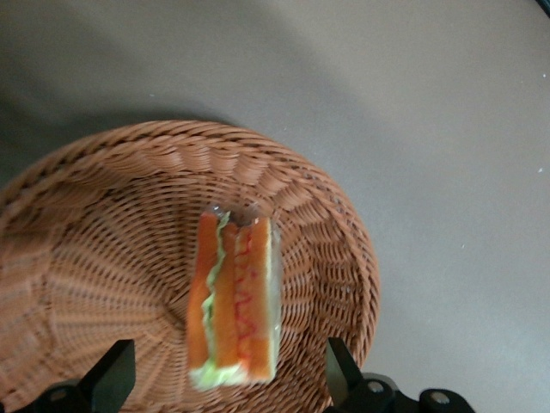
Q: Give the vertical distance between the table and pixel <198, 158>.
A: 0.032m
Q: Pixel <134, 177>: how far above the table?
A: 0.021m
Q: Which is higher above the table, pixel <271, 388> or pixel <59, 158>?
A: Pixel <59, 158>
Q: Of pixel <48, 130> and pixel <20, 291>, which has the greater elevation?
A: Pixel <20, 291>
